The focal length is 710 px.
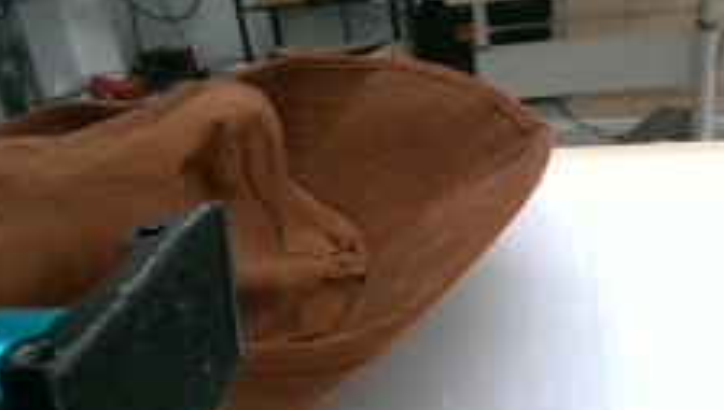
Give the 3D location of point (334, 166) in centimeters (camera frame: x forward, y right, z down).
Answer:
(36.2, -1.2, -2.0)

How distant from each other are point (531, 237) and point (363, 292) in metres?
0.100

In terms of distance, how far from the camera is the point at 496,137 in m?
0.304

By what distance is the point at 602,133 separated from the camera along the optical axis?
254.8 cm

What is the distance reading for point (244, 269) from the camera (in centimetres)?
23.8

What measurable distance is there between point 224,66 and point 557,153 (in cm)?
334.4

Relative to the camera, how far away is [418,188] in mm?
322

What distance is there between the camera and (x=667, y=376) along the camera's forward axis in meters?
0.220

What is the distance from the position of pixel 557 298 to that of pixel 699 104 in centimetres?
183.7

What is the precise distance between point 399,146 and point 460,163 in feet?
0.135

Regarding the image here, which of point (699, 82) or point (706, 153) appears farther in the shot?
point (699, 82)

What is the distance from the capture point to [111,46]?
129.16 inches

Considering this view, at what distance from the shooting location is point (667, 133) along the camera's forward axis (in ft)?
7.373

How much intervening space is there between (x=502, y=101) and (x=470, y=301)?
3.69 inches

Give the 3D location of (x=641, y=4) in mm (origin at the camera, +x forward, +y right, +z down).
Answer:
(2372, 991, -712)

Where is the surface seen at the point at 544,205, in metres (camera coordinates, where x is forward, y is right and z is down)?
(0.360, 0.096, 0.000)

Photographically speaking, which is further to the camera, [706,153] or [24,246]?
[706,153]

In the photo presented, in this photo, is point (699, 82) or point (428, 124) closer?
point (428, 124)

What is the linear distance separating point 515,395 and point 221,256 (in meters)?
0.154

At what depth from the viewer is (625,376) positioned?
0.734ft

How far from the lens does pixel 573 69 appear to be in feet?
6.267

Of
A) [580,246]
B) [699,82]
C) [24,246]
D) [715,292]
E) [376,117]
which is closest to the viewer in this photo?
[24,246]

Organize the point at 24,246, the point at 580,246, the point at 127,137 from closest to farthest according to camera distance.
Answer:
the point at 24,246
the point at 127,137
the point at 580,246
